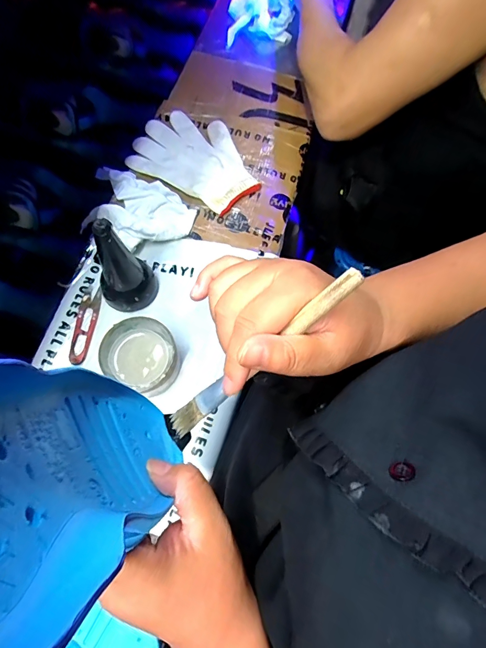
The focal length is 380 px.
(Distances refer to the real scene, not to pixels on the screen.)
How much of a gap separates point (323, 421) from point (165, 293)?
0.330 meters

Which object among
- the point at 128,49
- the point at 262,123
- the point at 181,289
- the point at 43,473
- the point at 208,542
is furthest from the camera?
the point at 128,49

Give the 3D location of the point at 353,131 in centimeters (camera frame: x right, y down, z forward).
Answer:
(15.1, -26.4, 51.6)

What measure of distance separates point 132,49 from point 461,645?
85.9 cm

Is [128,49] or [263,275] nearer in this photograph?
[263,275]

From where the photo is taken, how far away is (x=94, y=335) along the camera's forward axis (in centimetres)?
46.9

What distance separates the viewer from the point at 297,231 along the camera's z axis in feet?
3.877

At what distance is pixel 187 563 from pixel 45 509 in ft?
0.364

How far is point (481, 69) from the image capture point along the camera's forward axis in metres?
0.452

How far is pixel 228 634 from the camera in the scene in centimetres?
20.9

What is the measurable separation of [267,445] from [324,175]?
527mm

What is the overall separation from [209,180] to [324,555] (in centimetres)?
49.9

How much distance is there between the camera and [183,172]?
558 millimetres

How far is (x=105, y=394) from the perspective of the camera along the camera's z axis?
0.224m

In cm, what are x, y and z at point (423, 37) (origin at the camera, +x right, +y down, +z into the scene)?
(21.2, -33.7, 44.4)

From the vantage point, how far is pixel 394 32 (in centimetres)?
41.2

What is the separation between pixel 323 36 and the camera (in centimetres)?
47.9

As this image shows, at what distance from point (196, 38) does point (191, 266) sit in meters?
0.512

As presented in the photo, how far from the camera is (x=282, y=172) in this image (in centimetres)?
58.3

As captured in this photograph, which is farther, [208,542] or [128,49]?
[128,49]

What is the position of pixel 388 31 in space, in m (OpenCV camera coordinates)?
(0.158, -0.319, 0.410)

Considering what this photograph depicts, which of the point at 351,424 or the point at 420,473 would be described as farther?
the point at 351,424

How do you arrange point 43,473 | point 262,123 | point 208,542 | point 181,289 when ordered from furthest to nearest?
point 262,123 > point 181,289 > point 208,542 > point 43,473
